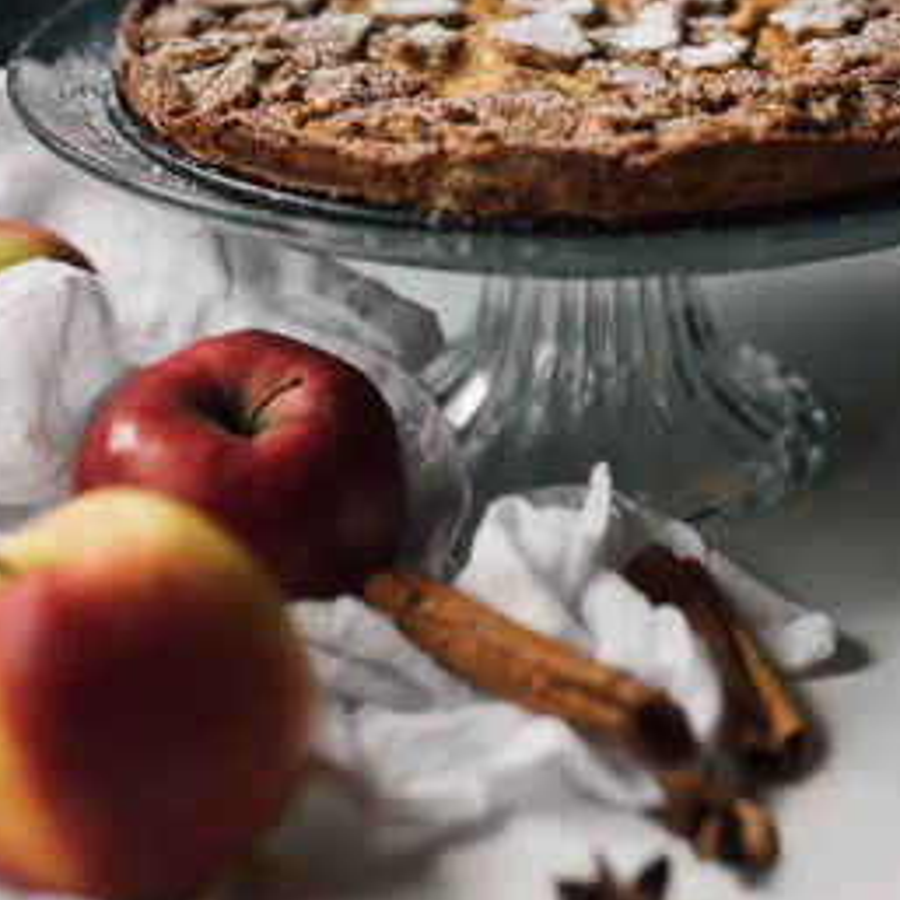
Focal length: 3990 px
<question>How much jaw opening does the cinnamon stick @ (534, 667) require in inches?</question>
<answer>0.6 in.</answer>
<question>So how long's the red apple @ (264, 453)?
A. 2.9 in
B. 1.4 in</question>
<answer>A</answer>
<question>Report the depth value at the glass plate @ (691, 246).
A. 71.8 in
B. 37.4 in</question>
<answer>B</answer>
